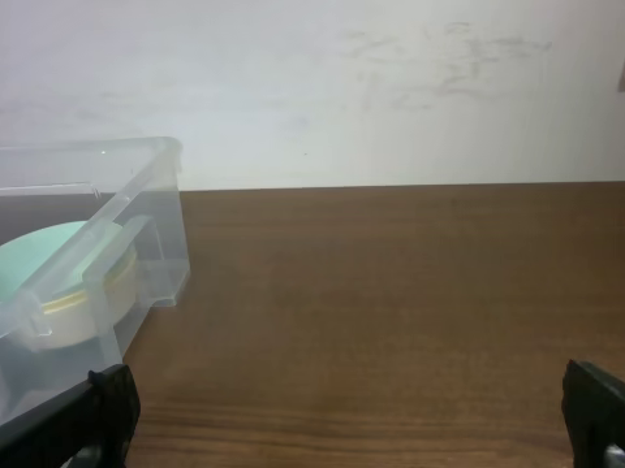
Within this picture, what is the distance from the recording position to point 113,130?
624 mm

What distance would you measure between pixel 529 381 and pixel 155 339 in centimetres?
29.6

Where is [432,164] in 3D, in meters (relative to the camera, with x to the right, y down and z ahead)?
(0.172, -0.099, 0.589)

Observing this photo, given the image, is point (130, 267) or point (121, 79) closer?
point (130, 267)

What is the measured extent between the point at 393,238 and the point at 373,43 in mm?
250

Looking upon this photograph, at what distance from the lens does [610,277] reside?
38.1 cm

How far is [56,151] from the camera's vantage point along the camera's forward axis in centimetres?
41.6

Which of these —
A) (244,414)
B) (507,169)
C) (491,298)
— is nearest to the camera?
(244,414)

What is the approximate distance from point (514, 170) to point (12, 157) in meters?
0.596

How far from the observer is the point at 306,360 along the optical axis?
0.328 m

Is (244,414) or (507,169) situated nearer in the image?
(244,414)

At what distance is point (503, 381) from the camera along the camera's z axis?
0.960ft

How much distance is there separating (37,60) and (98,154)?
0.288 m

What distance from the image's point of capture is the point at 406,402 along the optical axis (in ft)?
0.941

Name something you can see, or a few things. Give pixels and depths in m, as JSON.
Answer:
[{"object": "white wall", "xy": [383, 78], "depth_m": 0.541}]

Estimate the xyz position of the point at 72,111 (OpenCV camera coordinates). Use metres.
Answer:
(-0.338, -0.174, 0.616)

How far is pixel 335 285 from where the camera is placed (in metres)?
0.408

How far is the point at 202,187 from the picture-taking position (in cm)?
65.0
